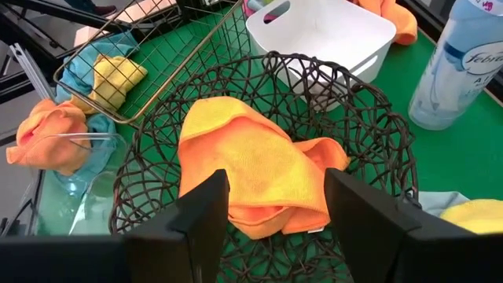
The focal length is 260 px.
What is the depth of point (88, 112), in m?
0.47
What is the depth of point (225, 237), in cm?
33.2
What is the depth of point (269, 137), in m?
0.31
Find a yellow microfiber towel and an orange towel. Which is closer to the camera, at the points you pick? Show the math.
Yellow microfiber towel: at (119, 73), depth ≈ 50.0 cm
Orange towel: at (233, 141), depth ≈ 31.4 cm
Depths: 31.4 < 50.0
Closer to the camera: orange towel
